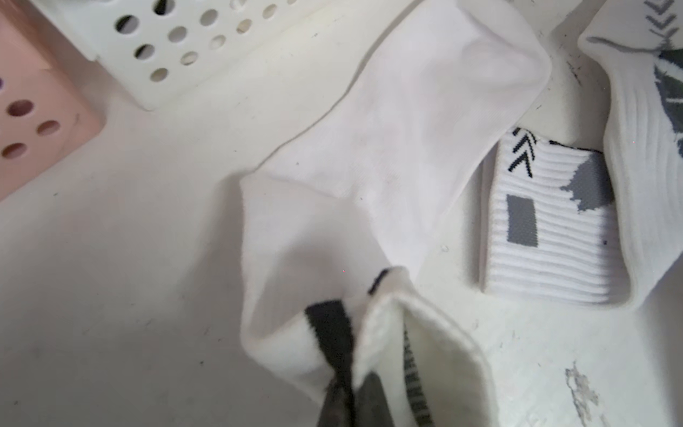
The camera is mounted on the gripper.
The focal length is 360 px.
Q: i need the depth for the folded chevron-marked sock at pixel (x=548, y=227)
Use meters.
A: 0.163 meters
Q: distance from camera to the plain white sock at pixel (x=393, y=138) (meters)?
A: 0.175 meters
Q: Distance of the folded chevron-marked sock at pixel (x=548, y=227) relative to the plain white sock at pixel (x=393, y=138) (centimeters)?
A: 8.0 centimeters
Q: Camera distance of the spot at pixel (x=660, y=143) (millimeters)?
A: 160 millimeters
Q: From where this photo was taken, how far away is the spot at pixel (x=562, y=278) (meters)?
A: 0.159 meters
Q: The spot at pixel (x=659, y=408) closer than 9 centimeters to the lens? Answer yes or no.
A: no
